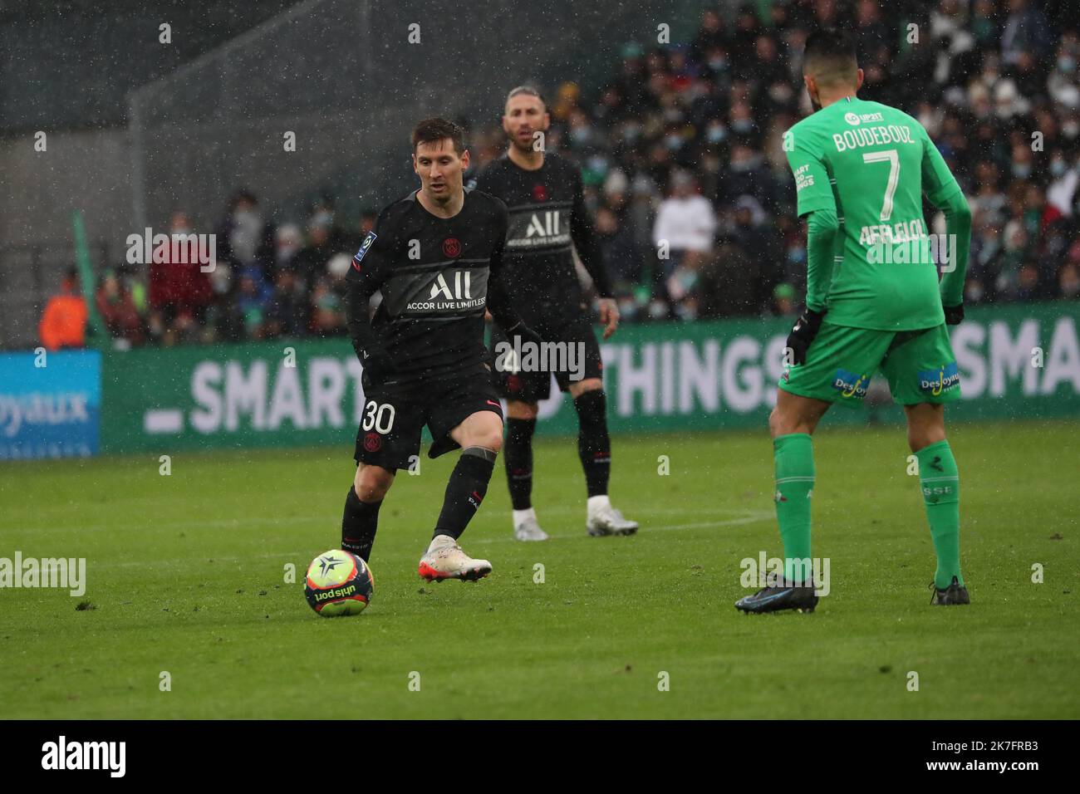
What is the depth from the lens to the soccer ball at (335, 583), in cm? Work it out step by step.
Opposite edges: (304, 583), (373, 583)
Physical size parallel to the image plane ≈ 28.6 cm
Size in the image = 373 − 304 = 69 px
Focal length ≈ 1830 px
Distance = focal length × physical size / size in the image = 1830 × 28.6 / 69 = 758.5 cm
